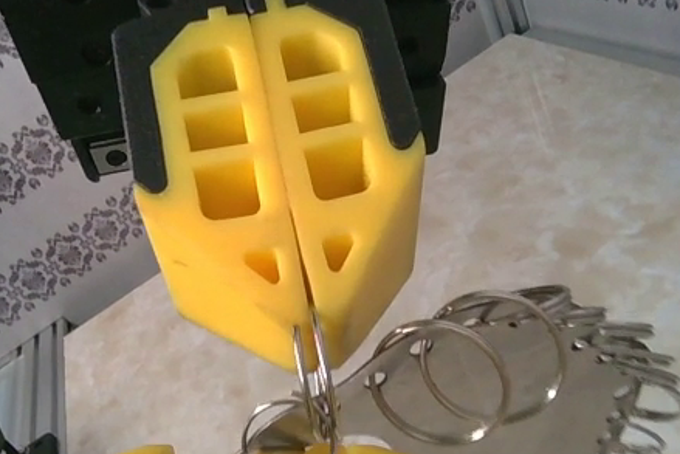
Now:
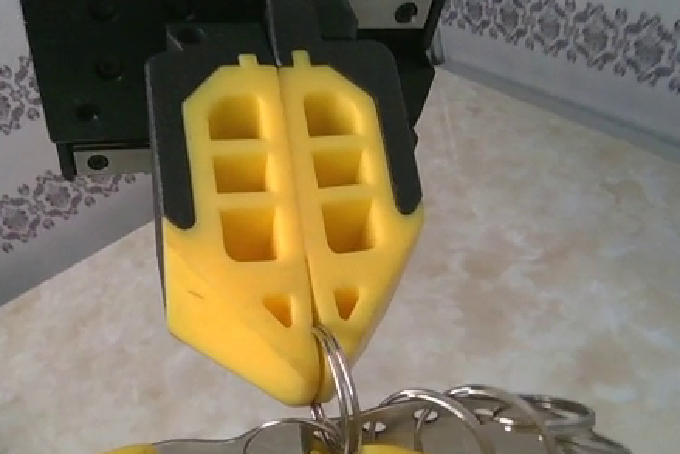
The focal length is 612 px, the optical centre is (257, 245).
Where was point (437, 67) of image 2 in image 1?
[519, 34]
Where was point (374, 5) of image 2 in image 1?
moved
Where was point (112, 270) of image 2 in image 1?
hidden
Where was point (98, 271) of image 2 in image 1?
hidden
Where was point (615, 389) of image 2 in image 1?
out of view
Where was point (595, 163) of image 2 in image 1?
out of view
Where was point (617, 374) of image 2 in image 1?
out of view
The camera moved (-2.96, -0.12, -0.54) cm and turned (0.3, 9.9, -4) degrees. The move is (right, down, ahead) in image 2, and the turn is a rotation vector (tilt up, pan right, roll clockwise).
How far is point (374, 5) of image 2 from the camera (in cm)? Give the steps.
In image 1: it moved, so can't triangulate
Depth by eye ~ 15.3 cm
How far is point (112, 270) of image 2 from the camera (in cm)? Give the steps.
In image 1: hidden, so can't triangulate
Depth by eye ~ 73.1 cm
